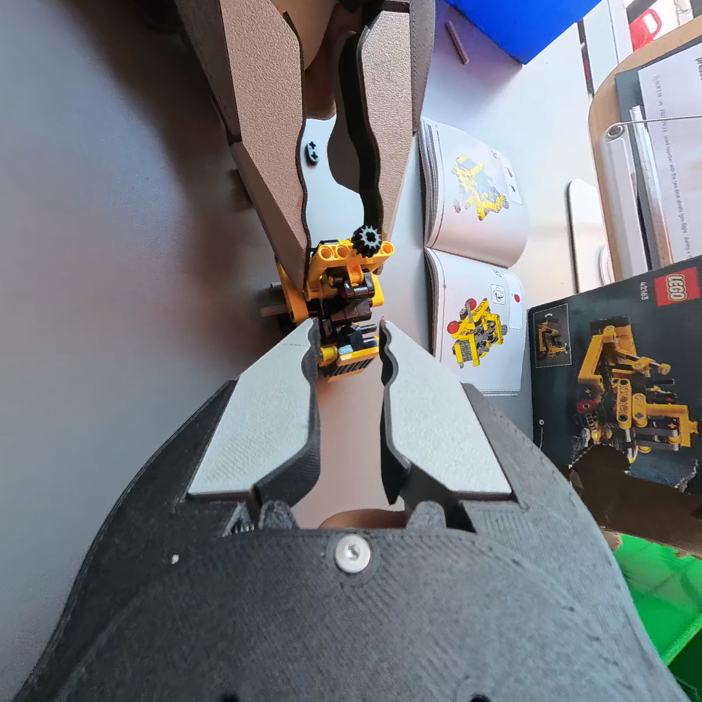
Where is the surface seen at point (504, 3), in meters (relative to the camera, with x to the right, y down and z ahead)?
(0.148, -0.336, 0.284)

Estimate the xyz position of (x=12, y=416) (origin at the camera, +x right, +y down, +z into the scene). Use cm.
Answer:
(-14.3, 2.8, 12.4)

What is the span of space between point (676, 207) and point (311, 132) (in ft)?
0.980

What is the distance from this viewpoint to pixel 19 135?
0.448 ft

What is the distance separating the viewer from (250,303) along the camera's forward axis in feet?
0.568

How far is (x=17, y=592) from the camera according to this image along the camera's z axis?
0.118m

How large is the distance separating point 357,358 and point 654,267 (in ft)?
0.907

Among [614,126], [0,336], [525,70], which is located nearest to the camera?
[0,336]

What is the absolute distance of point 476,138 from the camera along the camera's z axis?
269 mm

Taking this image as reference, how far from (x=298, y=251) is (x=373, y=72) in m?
0.075

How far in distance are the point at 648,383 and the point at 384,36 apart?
0.803 ft

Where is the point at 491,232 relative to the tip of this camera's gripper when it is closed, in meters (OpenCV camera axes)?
(0.119, -0.086, 0.097)

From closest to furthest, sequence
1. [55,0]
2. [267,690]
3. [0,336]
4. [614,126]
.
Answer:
[267,690]
[0,336]
[55,0]
[614,126]

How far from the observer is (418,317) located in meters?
0.227

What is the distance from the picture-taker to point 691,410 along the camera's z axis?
0.567 ft

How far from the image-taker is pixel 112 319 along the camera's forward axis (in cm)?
14.3

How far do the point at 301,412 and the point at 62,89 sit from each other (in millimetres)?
205

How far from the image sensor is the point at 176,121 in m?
0.167

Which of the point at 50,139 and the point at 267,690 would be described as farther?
the point at 50,139

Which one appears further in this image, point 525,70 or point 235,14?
point 525,70

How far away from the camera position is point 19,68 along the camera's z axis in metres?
0.139

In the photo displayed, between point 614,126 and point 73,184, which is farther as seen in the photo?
point 614,126

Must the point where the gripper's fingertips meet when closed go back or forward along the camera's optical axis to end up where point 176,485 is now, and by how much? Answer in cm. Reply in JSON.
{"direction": "back", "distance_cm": 8.9}

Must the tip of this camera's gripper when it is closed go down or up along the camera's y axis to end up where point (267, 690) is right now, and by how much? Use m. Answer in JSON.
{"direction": "down", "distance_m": 0.056}

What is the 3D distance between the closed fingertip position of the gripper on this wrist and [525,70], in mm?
416

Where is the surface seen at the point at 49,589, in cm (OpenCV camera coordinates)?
(-12.5, 9.9, 12.2)
